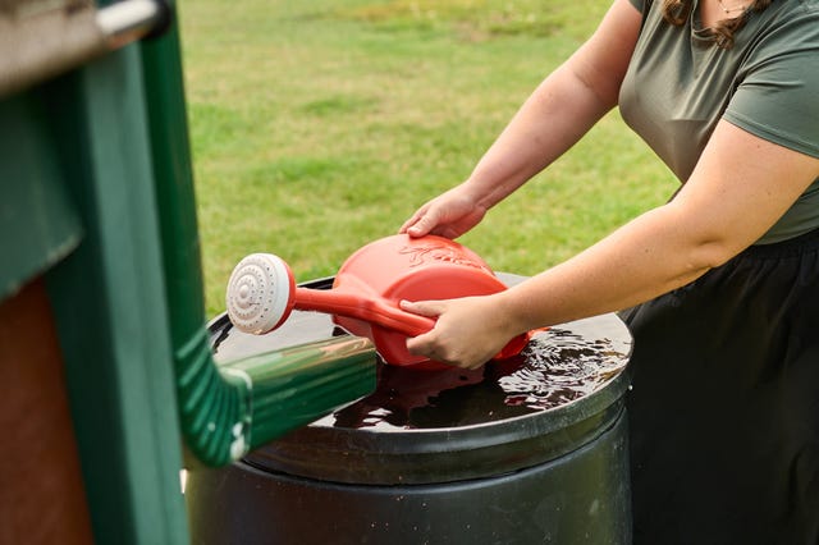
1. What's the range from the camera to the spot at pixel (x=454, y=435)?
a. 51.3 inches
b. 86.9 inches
b.
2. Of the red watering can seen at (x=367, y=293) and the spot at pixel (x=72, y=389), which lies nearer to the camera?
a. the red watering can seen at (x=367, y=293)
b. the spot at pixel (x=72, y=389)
b.
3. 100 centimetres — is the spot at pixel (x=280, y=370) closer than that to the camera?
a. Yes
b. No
b.
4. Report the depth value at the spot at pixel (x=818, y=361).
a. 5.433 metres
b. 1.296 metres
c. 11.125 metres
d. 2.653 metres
d.
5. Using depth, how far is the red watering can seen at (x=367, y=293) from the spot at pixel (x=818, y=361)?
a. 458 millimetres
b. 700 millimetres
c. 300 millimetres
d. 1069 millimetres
b.
